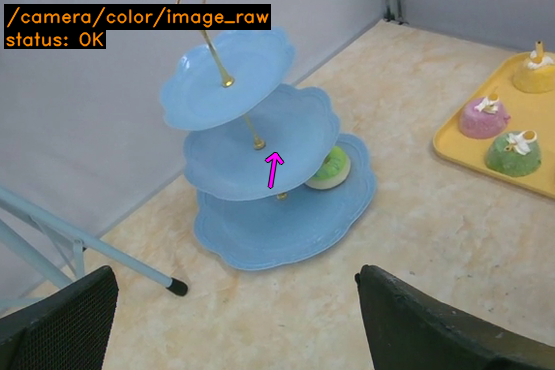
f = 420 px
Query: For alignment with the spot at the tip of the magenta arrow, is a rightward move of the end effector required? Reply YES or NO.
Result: YES
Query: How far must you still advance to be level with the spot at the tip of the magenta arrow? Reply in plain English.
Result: The spot at the tip of the magenta arrow: 30.6 centimetres.
